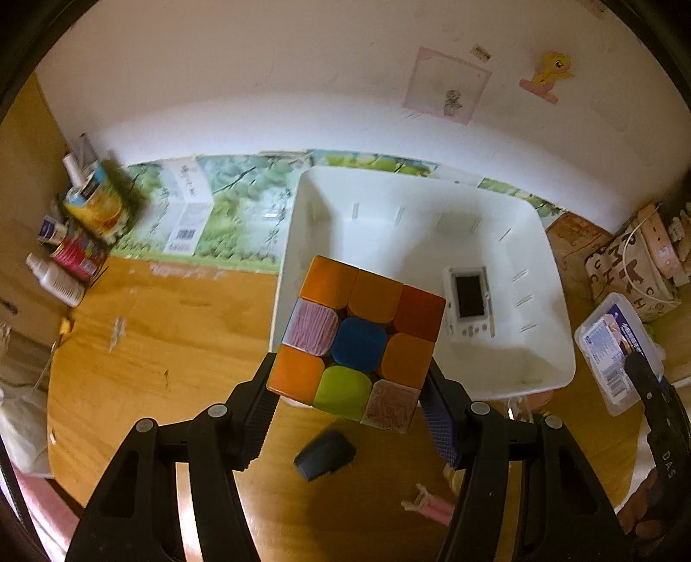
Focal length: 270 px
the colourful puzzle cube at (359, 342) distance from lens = 3 inches
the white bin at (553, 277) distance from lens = 10 inches
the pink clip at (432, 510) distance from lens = 8 inches
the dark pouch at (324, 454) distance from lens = 9 inches
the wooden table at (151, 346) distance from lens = 10 inches
